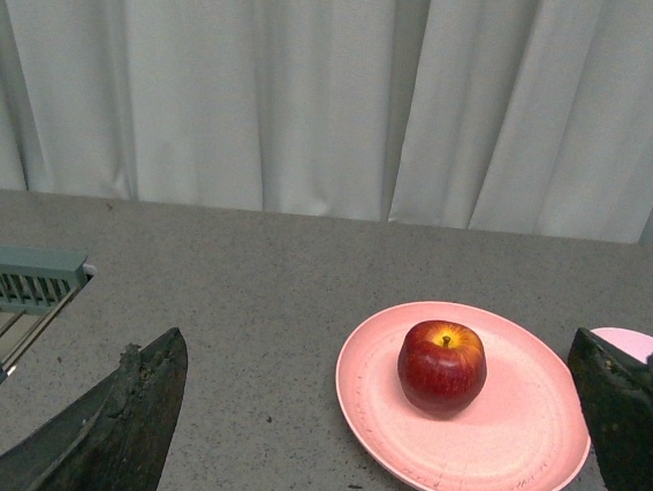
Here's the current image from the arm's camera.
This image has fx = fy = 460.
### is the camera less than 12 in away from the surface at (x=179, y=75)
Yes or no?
no

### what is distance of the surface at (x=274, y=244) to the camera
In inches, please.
26.2 in

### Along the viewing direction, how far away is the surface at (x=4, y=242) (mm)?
654 mm

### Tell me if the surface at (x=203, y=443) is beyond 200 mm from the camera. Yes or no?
yes

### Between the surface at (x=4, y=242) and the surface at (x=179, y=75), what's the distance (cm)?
34.5 cm

